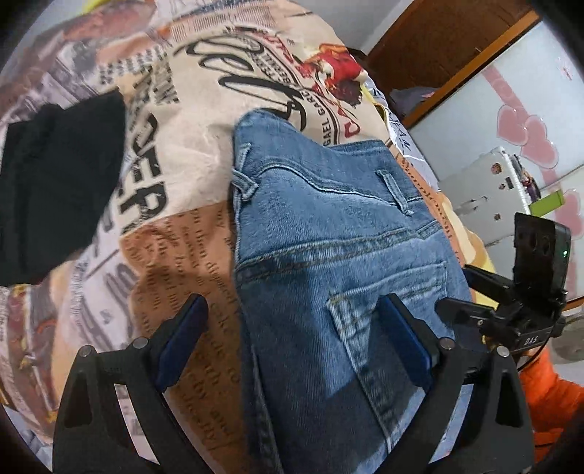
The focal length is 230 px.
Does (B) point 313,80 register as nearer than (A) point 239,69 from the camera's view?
No

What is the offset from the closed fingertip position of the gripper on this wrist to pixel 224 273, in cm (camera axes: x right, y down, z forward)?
(-4.5, -1.0, 1.2)

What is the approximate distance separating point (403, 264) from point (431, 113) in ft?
4.550

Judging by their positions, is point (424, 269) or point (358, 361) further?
point (424, 269)

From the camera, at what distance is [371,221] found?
13.0 centimetres

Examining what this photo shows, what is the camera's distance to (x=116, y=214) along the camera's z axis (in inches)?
4.95

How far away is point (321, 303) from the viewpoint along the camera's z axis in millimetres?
90

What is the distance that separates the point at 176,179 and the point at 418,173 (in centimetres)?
36.2

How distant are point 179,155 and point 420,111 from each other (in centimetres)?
141.2

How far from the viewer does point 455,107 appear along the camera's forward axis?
0.857 meters

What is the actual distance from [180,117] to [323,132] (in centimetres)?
15.0

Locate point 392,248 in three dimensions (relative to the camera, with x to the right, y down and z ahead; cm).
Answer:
(5.8, 0.7, 12.4)

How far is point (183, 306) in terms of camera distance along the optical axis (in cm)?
9.5

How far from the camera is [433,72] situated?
1.139 metres

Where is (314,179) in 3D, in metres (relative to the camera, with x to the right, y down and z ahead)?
(0.013, -0.035, 0.134)

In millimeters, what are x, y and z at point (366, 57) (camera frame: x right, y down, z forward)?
(714, -1746, 1587)

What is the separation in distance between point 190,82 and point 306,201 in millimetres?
173

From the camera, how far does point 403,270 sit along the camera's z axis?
121 millimetres

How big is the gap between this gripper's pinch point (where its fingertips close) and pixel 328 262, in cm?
4.2

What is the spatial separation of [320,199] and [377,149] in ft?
0.352

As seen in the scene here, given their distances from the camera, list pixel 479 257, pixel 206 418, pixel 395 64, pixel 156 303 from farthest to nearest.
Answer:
1. pixel 395 64
2. pixel 479 257
3. pixel 156 303
4. pixel 206 418

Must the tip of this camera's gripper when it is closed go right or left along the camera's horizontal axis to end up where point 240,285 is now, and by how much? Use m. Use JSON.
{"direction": "left", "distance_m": 0.024}

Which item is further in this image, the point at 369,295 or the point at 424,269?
the point at 424,269

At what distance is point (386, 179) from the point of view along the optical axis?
173mm

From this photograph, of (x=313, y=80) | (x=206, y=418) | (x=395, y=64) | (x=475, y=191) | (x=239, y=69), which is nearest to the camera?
(x=206, y=418)

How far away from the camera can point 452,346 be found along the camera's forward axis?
2.44 inches

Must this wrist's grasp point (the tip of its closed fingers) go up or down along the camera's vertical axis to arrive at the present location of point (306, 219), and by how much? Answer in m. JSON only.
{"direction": "up", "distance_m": 0.043}
